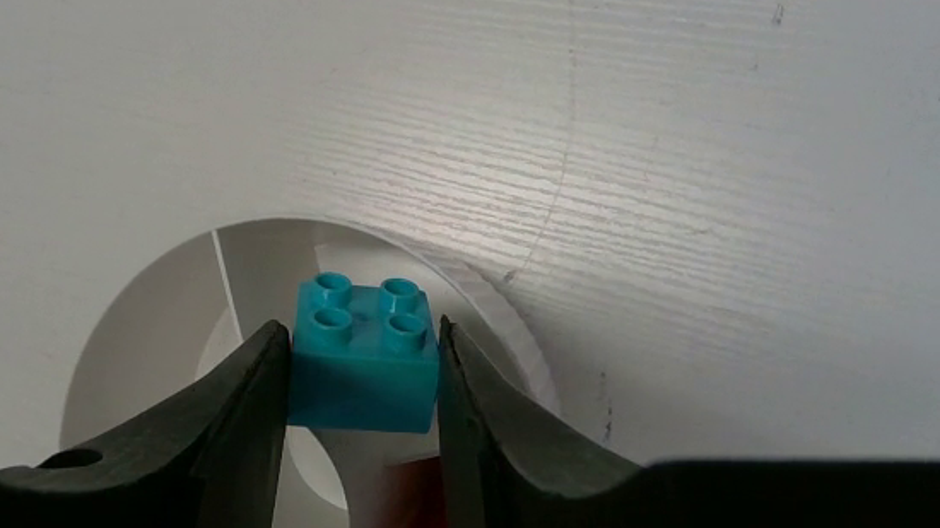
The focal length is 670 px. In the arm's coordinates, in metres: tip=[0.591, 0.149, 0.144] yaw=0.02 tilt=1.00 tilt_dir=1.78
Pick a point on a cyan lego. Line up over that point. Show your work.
Cyan lego: pixel (364, 352)
Spot straight below the gripper: (365, 339)
Error right in the picture: about 0.003 m
Error up in the picture: about -0.002 m
Picture right, in the arm's axes = (cos(yaw), sin(yaw)) = (cos(0.02), sin(0.02)) = (1.000, 0.020)
Picture up, in the arm's axes = (-sin(yaw), cos(yaw)) = (-0.020, 1.000)
Move = error right * picture right + error up * picture up = 0.003 * (1.000, 0.020) + (-0.002) * (-0.020, 1.000) = (0.003, -0.002) m
Target = tip + move = (0.591, 0.149) + (0.003, -0.002) = (0.594, 0.147) m
Distance to move = sqrt(0.003^2 + (-0.002)^2) = 0.004 m
Already lined up (within 0.02 m)? 0.004 < 0.02, so yes
